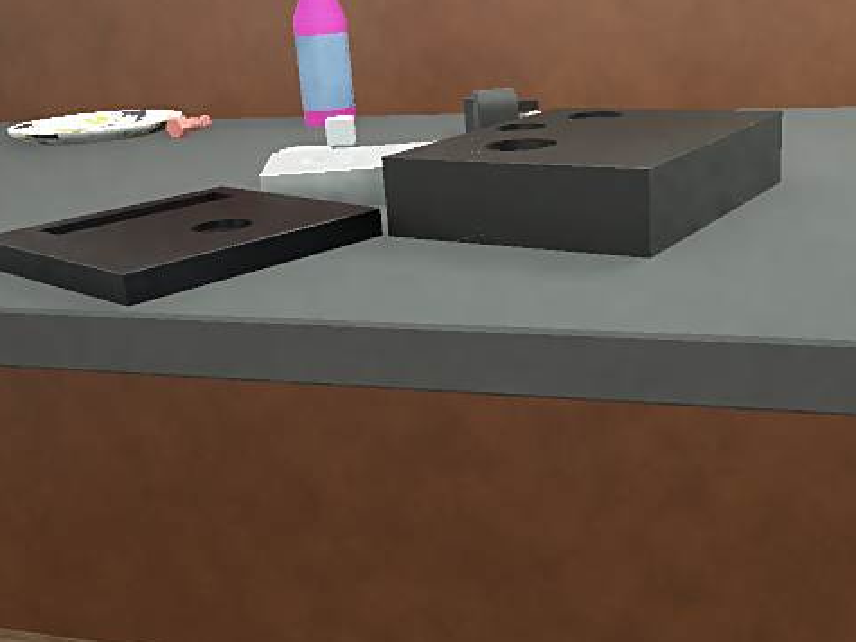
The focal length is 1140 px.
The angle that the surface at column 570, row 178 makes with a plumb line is 0°.
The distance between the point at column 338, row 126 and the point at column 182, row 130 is 19 cm.
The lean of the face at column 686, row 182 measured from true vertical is 0°.
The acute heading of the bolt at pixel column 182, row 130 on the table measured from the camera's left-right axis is 60°.
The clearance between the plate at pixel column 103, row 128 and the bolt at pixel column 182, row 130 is 2 cm.
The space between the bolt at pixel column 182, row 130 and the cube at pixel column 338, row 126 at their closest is 17 cm.
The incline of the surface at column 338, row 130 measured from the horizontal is 89°.
